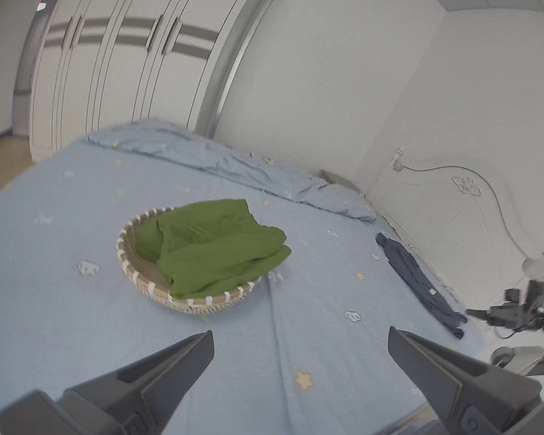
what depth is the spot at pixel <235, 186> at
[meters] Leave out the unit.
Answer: 0.816
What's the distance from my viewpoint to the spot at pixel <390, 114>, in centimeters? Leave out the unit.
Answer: 167.6
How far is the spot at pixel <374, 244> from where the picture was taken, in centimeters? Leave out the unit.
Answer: 87.8
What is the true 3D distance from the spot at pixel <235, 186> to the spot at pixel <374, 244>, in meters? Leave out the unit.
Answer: 0.727
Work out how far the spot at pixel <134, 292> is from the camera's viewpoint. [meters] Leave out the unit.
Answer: 0.295
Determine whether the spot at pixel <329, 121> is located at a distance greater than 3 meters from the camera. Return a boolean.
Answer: False
